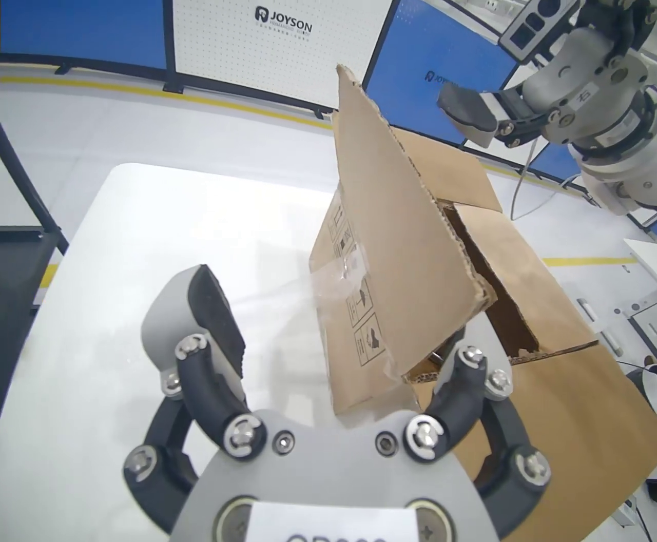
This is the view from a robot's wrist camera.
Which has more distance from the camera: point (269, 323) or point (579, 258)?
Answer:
That would be point (579, 258).
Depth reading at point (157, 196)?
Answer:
39 cm.
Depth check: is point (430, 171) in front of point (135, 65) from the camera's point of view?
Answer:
yes
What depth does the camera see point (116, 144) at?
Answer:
Somewhere near 121 cm.
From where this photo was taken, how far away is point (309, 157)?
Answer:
181 cm, roughly.
